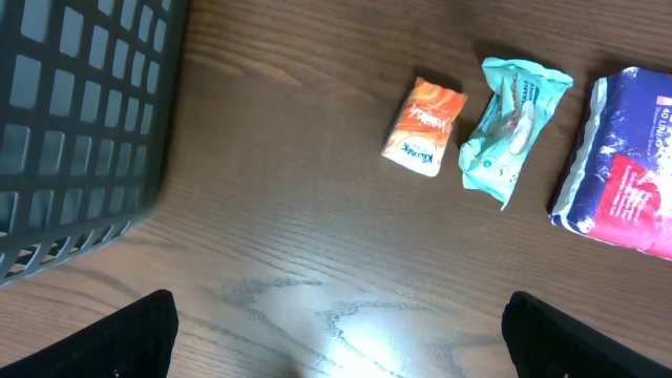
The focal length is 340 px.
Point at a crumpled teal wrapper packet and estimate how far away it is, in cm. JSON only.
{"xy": [513, 125], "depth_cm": 27.1}
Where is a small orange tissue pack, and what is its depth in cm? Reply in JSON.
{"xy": [425, 125], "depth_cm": 28.5}
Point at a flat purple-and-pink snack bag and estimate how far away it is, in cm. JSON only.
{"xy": [620, 162], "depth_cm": 24.9}
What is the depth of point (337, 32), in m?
0.33
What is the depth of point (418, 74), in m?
0.32
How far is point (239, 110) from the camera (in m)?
0.34
